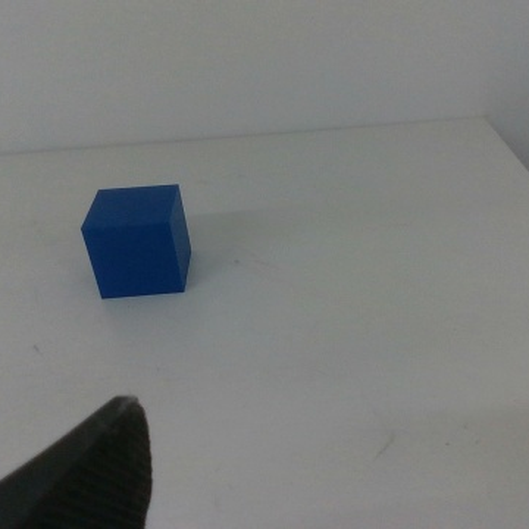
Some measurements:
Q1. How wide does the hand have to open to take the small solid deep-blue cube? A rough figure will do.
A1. 6 centimeters

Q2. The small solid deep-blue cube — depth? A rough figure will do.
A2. 39 centimeters

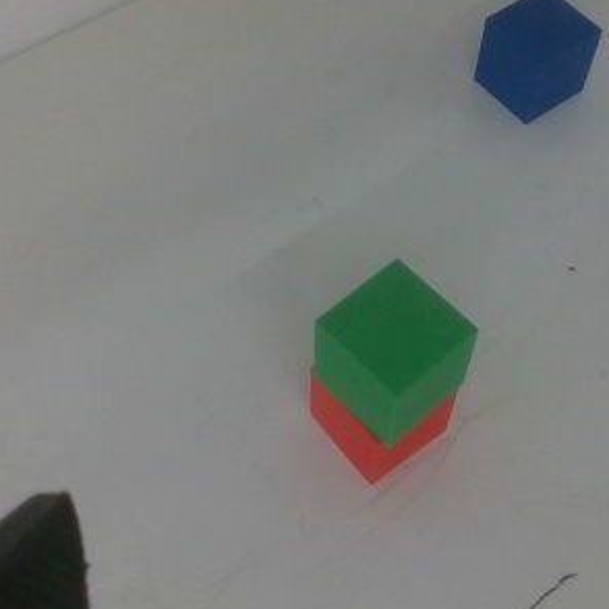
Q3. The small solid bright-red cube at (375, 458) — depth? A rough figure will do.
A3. 44 centimeters

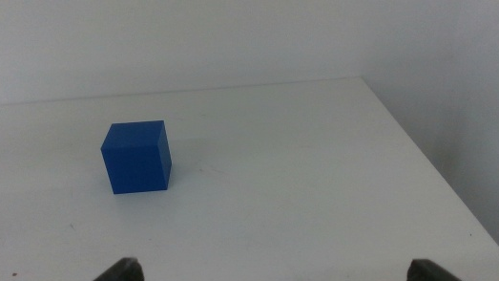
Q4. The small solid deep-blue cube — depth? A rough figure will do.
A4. 39 centimeters

